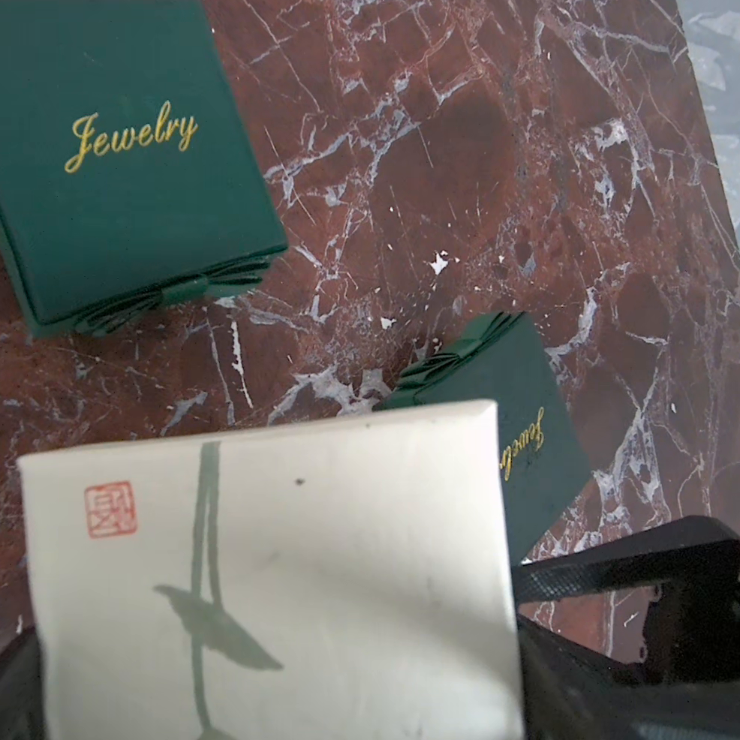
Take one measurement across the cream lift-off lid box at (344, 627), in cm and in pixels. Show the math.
Real size ≈ 8.2 cm
Endpoints: (42, 654), (513, 612)
Apparent size = sqrt((513 - 42)^2 + (654 - 612)^2) = 473 px
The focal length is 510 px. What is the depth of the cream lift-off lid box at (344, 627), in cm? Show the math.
Distance = focal length * real size / apparent size = 510 * 8.2 / 473 = 8.8 cm
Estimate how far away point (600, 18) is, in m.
0.393
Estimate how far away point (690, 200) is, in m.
0.437
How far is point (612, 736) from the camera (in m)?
0.069
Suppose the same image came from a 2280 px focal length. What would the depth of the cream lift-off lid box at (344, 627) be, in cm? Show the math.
Distance = focal length * real size / apparent size = 2280 * 8.2 / 473 = 39.5 cm
